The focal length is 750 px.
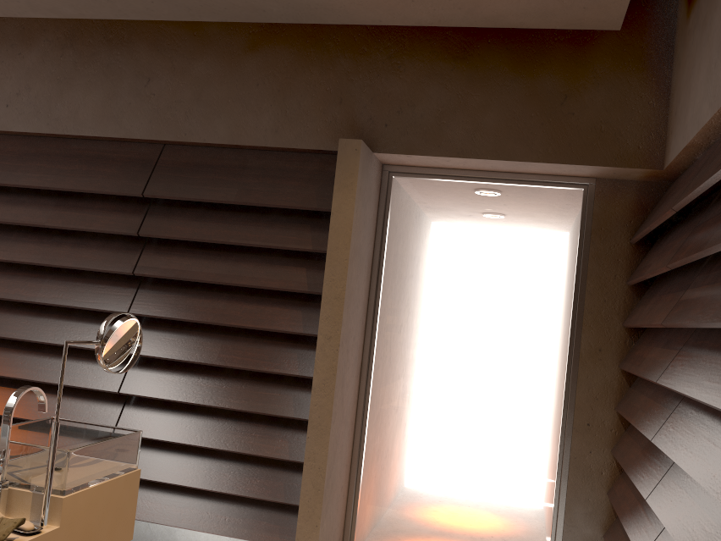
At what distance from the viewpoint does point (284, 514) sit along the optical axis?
3402 mm

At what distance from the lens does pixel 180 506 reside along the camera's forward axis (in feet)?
11.4

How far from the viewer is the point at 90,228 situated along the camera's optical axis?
3.64 metres

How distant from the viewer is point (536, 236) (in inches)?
139

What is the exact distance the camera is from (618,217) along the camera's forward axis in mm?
3443

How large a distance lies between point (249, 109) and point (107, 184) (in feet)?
2.59

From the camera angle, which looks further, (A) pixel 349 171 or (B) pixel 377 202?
(B) pixel 377 202

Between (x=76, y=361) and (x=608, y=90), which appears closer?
(x=608, y=90)

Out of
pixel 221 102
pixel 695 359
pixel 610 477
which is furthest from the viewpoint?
pixel 221 102

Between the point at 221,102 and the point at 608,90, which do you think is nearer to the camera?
the point at 608,90

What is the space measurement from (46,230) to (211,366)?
1126mm

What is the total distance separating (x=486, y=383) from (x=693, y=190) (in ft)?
5.30

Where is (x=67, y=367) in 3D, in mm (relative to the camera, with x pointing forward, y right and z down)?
(3656, -1432, 475)

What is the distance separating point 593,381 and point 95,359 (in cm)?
237

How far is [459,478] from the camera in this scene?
353 centimetres

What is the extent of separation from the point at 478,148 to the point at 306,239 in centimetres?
87

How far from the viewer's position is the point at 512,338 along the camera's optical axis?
3.53 m

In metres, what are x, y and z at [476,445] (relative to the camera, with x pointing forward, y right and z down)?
(3.53, 0.55, 0.82)

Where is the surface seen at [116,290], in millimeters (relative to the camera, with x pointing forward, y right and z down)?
(3644, -1187, 99)

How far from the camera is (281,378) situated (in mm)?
3474

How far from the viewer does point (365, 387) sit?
11.9 feet

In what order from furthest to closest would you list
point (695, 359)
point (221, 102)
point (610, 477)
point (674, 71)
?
point (221, 102), point (610, 477), point (674, 71), point (695, 359)

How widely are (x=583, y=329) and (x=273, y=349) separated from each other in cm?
142
